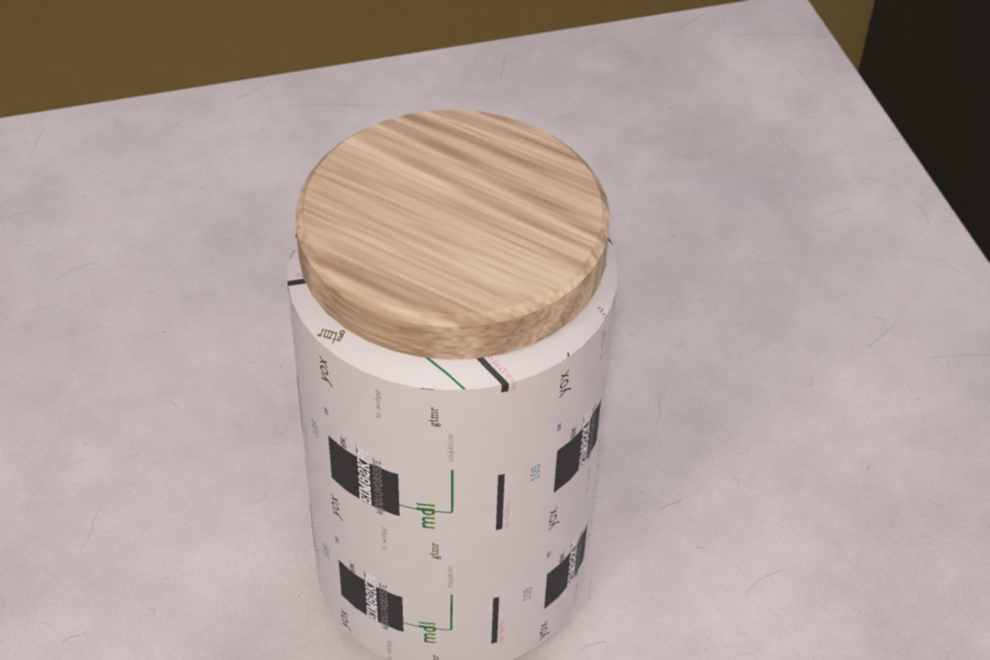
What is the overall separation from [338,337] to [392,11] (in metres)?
1.687

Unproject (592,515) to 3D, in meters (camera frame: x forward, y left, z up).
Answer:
(0.514, -0.031, -0.059)

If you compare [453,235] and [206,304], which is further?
[206,304]

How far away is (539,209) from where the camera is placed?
0.389 meters

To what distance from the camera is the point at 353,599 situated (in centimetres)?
45.9

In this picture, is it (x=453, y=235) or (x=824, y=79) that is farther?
(x=824, y=79)

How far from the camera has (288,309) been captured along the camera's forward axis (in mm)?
572

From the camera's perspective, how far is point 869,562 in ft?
1.655

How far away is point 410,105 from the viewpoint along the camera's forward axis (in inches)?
25.54

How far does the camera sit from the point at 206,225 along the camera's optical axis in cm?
59.9

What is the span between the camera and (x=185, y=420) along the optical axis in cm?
53.6

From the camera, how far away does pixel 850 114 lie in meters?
0.651

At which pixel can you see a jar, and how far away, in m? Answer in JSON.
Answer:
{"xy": [452, 379], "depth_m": 0.376}

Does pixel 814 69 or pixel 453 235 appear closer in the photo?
pixel 453 235

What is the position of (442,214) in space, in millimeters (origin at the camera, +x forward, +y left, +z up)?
(387, 13, 27)

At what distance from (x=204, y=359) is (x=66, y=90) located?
1435mm

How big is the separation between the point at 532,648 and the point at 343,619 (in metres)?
0.056

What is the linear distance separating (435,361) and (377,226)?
3.6 cm
